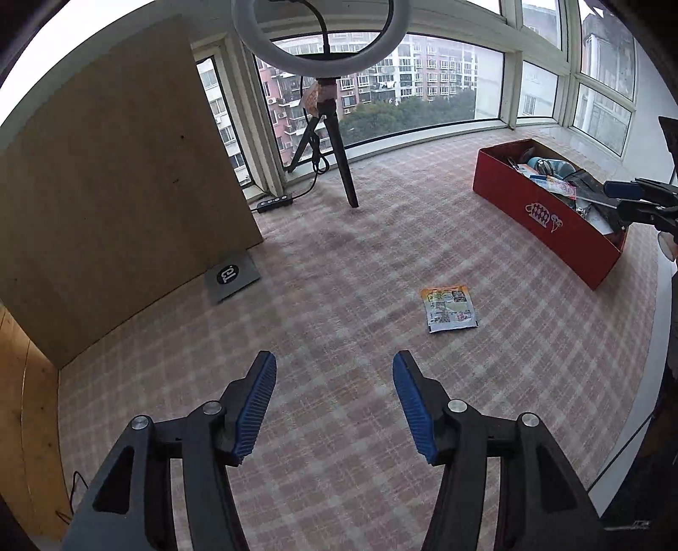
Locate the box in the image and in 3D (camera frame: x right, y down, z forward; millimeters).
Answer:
(546, 220), at (335, -106, 301)

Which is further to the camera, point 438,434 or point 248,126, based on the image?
point 248,126

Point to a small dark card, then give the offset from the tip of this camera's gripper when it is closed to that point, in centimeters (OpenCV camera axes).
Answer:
[232,275], offset (-14.9, -5.2, 22.9)

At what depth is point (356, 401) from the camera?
0.24 meters

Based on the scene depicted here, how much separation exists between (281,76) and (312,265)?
0.38m

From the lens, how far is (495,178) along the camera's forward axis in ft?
1.18

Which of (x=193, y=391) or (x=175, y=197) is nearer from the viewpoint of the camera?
(x=193, y=391)

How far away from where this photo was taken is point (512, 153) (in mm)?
400

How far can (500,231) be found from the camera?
35.5cm

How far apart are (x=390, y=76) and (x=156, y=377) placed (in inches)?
29.30

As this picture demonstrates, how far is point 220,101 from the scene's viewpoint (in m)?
0.35

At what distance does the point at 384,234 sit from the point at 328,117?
0.698ft

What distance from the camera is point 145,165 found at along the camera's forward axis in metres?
0.26

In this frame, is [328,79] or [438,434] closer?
[438,434]

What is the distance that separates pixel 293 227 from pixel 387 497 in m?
0.39

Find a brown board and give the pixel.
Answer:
(114, 203)

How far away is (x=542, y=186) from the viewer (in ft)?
0.98

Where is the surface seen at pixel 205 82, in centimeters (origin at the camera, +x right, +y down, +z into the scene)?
(-22.8, -36.1, 30.6)

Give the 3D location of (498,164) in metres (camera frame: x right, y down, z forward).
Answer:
(0.272, -0.205, 0.338)

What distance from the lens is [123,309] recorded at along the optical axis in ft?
1.09
